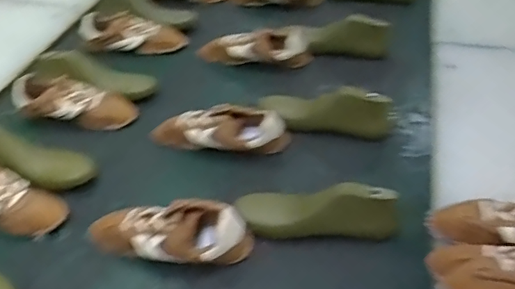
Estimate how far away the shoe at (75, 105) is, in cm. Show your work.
Opposite edges: (12, 89), (138, 114)
True size parallel to the image plane ≈ 24.7 cm
Size in the image = √((138 - 12)² + (114 - 89)²) = 128 px
Focal length ≈ 520 px
Distance from the camera = focal length × true size / size in the image = 520 × 24.7 / 128 = 100.3 cm
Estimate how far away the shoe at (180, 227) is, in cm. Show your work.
Opposite edges: (88, 229), (252, 233)
True size parallel to the image plane ≈ 23.6 cm
Size in the image = √((252 - 88)² + (233 - 229)²) = 164 px
Distance from the camera = focal length × true size / size in the image = 520 × 23.6 / 164 = 74.8 cm
